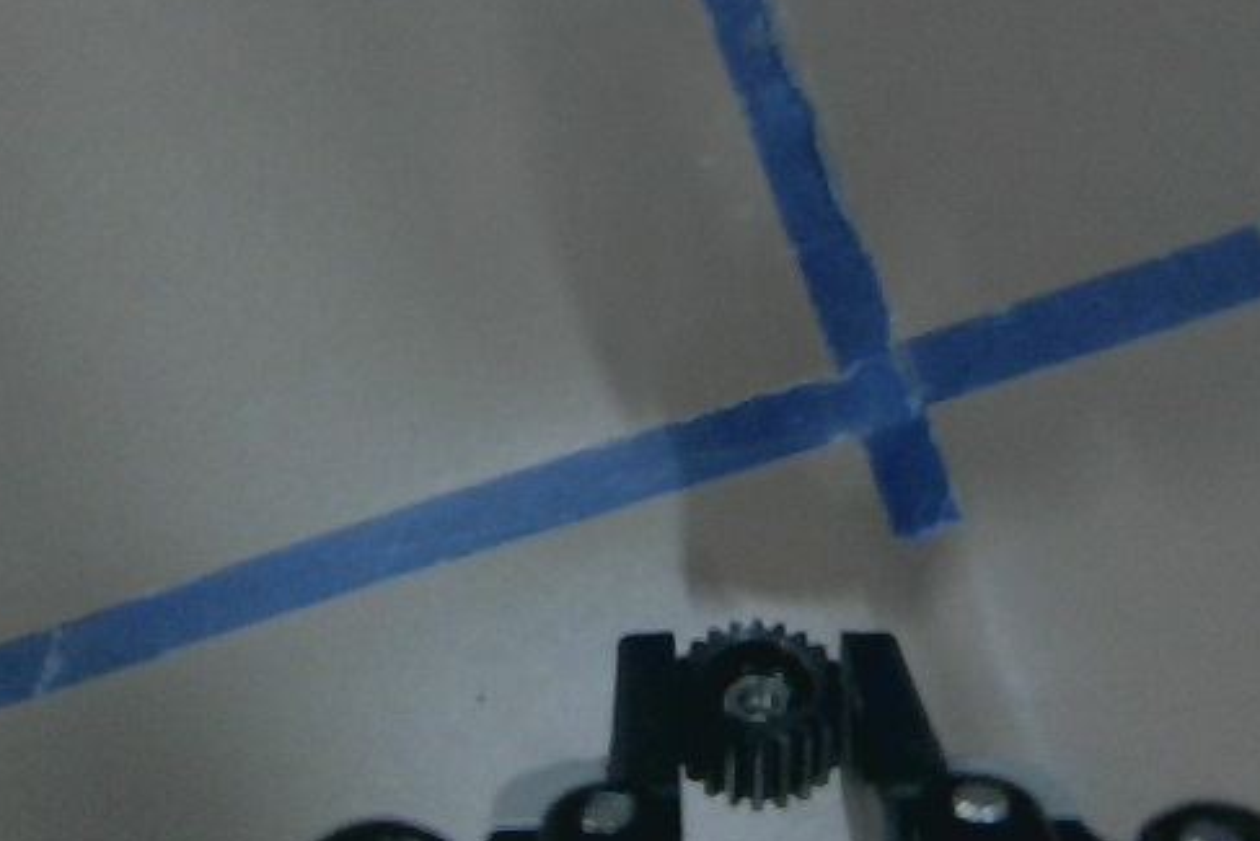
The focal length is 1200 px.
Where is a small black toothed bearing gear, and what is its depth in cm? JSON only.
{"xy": [761, 689], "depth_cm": 15.2}
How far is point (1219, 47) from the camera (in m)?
0.159
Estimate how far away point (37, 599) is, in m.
0.194
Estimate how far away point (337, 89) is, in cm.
17.6
